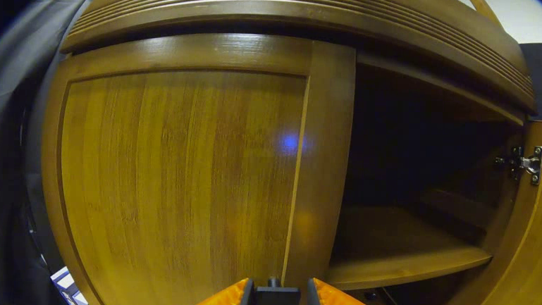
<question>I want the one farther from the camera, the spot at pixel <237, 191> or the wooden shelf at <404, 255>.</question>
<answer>The wooden shelf at <404, 255>.</answer>
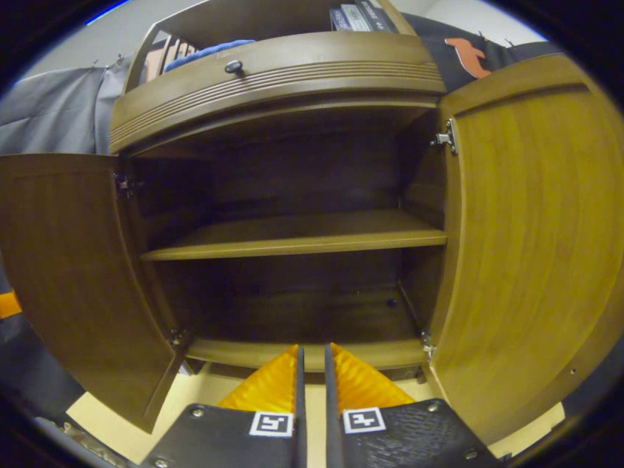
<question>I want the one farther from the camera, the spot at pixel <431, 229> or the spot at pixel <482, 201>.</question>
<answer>The spot at pixel <431, 229>.</answer>
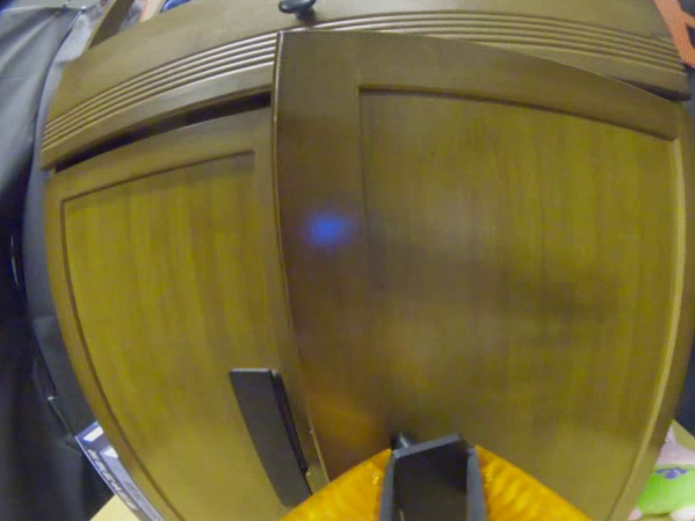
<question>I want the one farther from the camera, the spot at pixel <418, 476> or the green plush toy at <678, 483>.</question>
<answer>The green plush toy at <678, 483>.</answer>
